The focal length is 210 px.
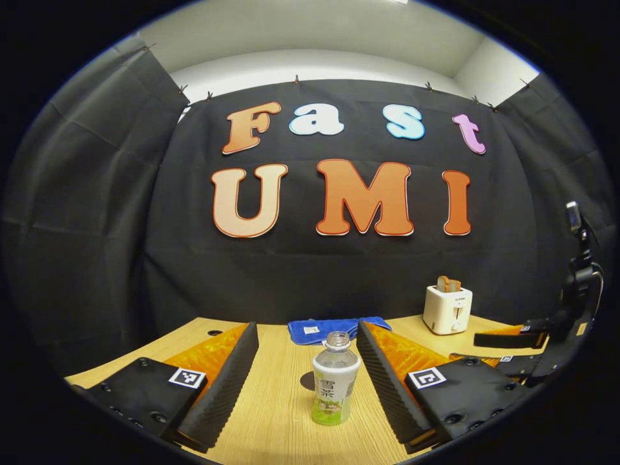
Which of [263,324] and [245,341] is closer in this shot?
[245,341]

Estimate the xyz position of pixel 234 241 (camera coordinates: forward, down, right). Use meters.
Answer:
(0.689, 0.034, -0.263)

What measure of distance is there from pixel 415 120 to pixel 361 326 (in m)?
1.012

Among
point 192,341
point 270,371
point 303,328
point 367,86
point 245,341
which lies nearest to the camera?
point 245,341

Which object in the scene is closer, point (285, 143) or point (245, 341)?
point (245, 341)

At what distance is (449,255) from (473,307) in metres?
0.270

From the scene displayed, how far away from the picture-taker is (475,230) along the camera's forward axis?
637 millimetres

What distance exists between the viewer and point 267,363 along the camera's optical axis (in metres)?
0.404

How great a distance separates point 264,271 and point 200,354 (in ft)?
1.974

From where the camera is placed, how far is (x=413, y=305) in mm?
699

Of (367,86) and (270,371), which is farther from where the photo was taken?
(367,86)

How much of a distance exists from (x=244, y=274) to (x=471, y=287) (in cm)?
86.4

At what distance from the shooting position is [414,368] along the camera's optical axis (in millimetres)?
71

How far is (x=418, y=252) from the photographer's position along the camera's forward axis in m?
0.705

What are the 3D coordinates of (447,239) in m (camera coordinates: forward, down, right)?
(0.682, 0.030, 0.542)

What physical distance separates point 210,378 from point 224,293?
689 millimetres

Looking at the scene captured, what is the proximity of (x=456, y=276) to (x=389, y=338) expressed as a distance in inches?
29.25

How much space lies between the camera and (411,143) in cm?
72.3

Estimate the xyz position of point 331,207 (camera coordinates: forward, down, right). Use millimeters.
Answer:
(683, -95, 73)

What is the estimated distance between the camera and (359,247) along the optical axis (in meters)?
0.685

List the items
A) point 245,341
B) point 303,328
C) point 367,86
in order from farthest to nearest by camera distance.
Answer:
point 367,86
point 303,328
point 245,341

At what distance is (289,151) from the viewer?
28.57 inches

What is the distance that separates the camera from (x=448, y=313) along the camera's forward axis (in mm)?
467
